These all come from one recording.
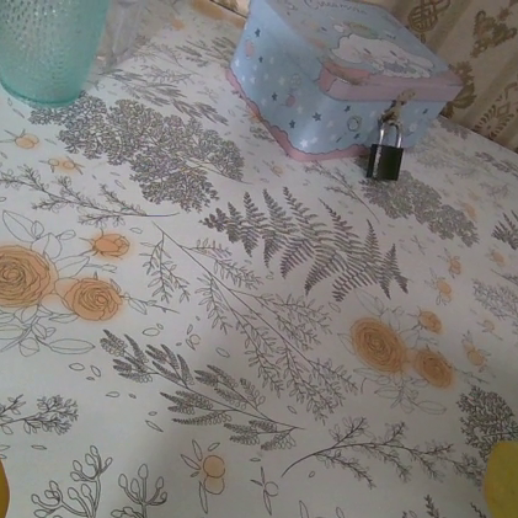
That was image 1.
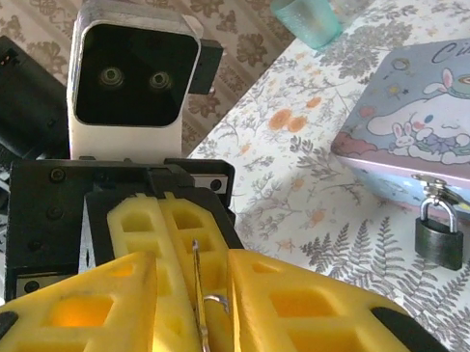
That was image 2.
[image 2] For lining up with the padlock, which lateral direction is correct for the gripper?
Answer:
Right
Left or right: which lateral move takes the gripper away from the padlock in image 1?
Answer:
Left
